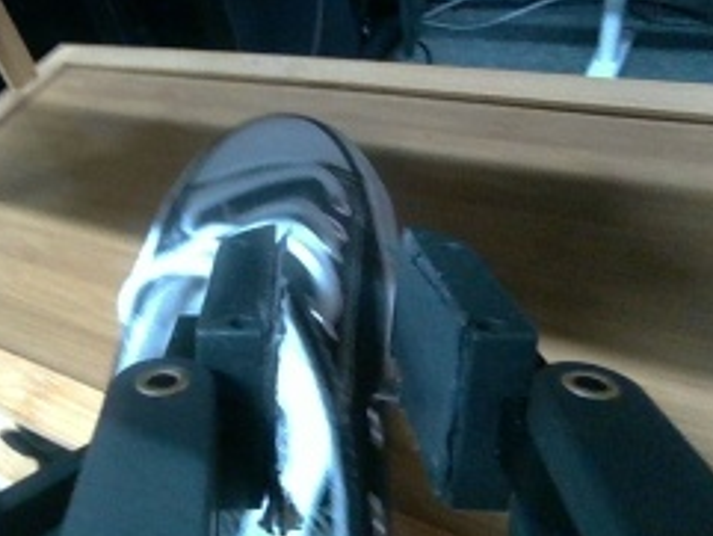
For this image, determine the depth of the surface at x=593, y=34.
About 1.722 m.

How far is the surface at x=267, y=31 from where the picture was taken?
About 1.607 m.

Which is further off, the surface at x=711, y=380 or the surface at x=554, y=51?
The surface at x=554, y=51.

I'm wondering how far the surface at x=711, y=380 is from the surface at x=554, y=51.
About 1.666 m.

